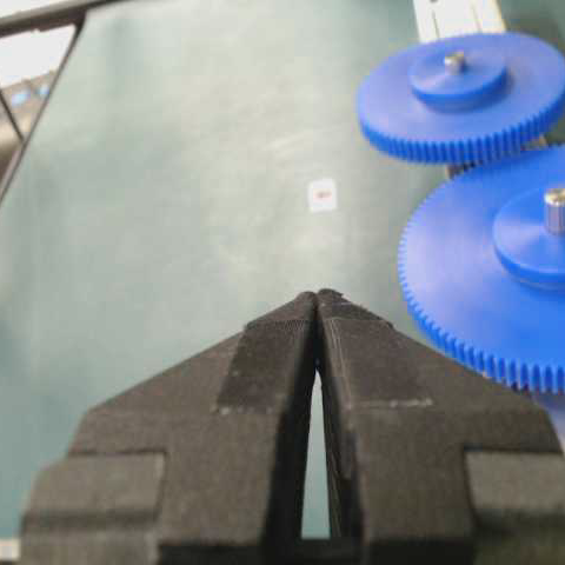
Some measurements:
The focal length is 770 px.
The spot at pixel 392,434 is 0.25 m above the table.
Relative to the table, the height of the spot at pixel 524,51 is 0.06 m.
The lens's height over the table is 0.31 m.
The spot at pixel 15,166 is 0.00 m above the table.
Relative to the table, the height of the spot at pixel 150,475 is 0.26 m.
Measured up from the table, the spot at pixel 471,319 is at 0.05 m.
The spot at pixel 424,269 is 0.05 m above the table.
